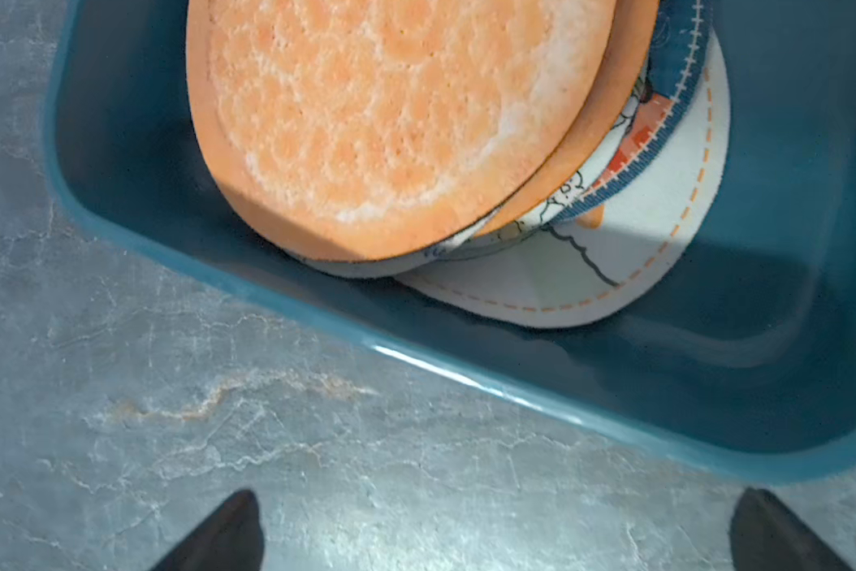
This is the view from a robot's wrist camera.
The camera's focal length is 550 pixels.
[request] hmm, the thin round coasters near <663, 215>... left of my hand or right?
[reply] right
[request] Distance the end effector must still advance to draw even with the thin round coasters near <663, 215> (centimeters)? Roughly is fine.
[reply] 14 cm
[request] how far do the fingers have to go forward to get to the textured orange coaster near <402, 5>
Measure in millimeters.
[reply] 169 mm
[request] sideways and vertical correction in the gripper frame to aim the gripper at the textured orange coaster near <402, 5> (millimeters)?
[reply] left by 37 mm and up by 62 mm
